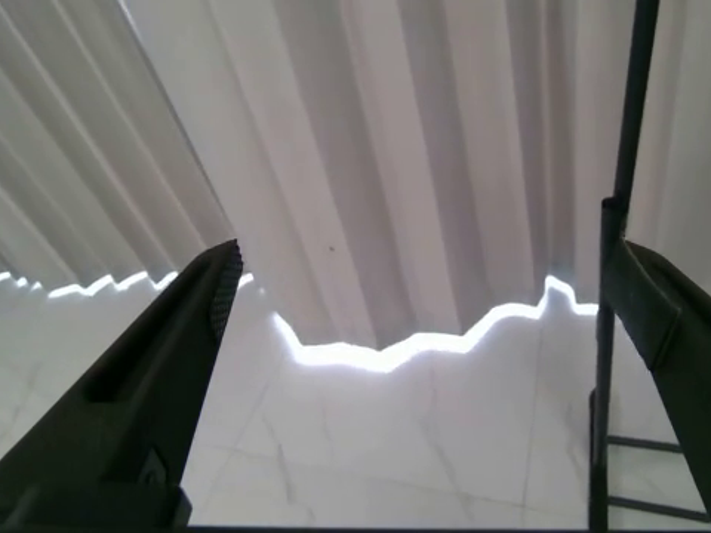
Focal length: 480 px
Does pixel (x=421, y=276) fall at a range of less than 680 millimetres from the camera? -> no
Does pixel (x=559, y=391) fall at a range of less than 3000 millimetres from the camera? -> yes
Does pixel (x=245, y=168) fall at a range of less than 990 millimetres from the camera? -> no
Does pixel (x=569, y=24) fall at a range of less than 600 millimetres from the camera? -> no
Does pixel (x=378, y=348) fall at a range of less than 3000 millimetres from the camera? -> yes
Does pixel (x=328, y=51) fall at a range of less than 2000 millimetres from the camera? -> yes
